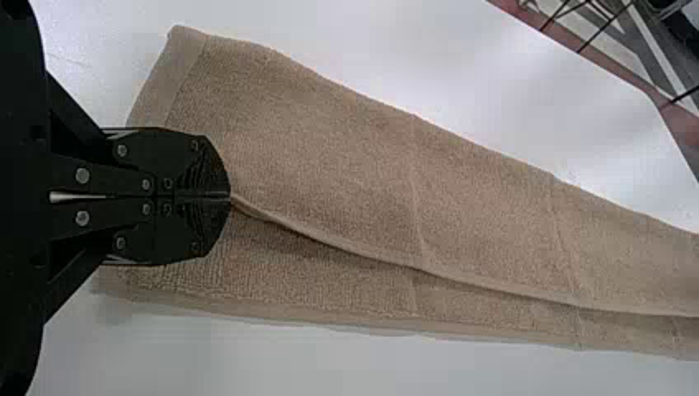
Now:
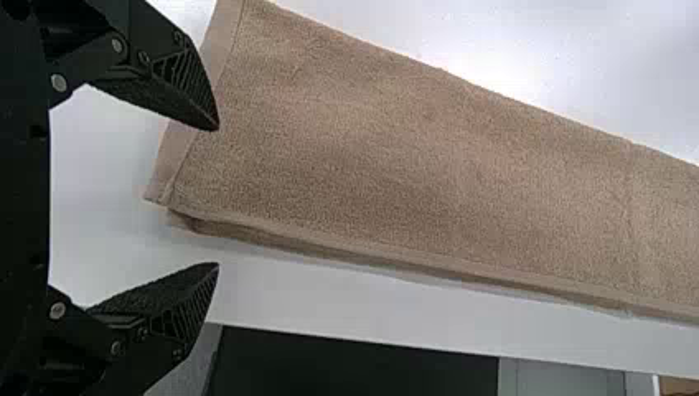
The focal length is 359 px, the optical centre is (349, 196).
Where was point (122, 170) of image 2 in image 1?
out of view
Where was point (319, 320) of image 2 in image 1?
out of view
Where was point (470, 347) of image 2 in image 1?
out of view
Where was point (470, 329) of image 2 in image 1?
out of view
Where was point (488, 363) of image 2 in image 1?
out of view
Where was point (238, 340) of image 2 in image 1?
out of view
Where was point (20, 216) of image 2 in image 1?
on the gripper
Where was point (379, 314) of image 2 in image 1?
out of view
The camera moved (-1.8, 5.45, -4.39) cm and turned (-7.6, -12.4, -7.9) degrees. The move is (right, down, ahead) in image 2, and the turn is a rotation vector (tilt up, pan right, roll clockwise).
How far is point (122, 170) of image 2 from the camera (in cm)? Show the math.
In image 1: out of view, so can't triangulate
Estimated depth ≈ 20.9 cm
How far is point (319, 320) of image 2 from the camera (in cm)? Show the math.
In image 1: out of view, so can't triangulate
Estimated depth ≈ 22.3 cm
